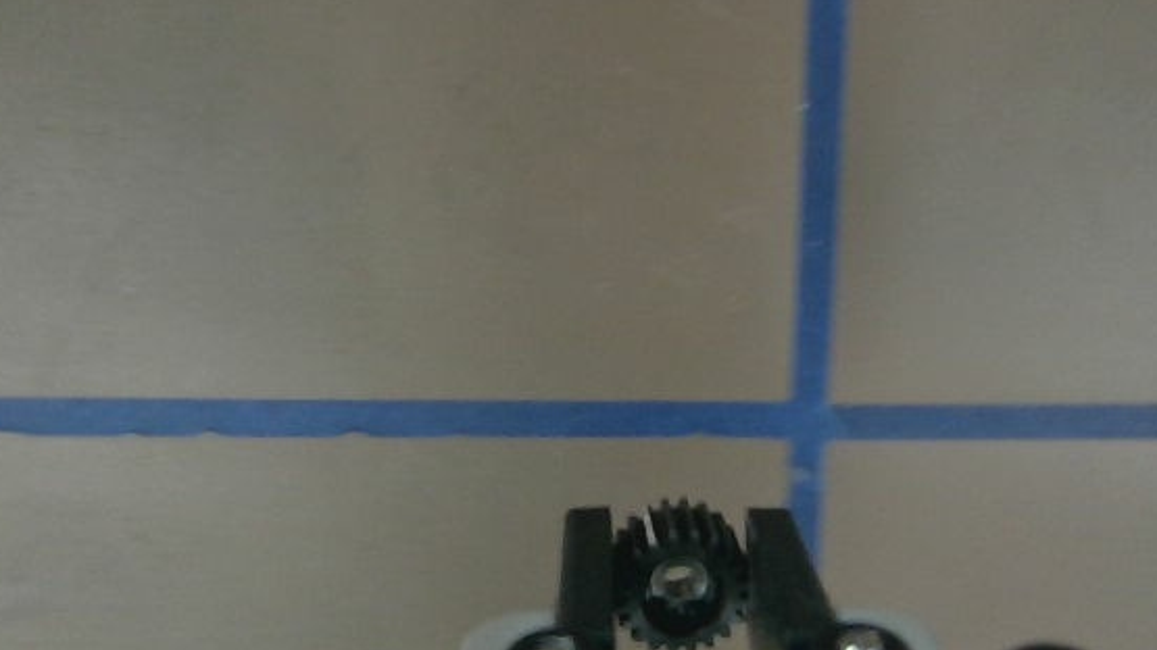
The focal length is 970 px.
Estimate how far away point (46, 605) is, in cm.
24.8
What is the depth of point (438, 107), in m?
0.23
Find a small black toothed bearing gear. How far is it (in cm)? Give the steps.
Location: (678, 553)
Edges: (681, 501), (681, 648)
Span in the image = 648 - 501 = 147 px
Real span: about 2.3 cm
Depth = focal length * real span / span in the image = 970 * 2.3 / 147 = 15.2 cm
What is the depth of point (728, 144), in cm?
23.7
